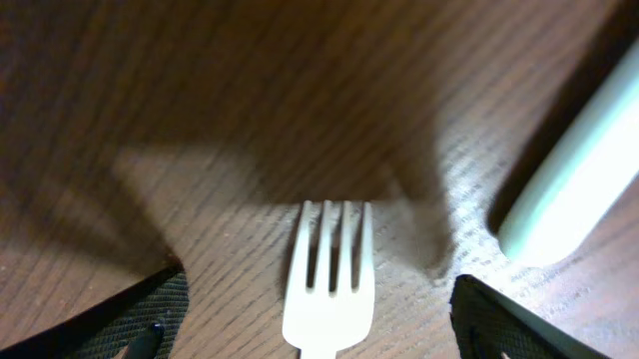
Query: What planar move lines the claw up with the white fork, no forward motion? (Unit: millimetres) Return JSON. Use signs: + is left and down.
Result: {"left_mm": -3, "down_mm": 3}
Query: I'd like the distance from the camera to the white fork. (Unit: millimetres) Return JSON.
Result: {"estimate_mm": 92}
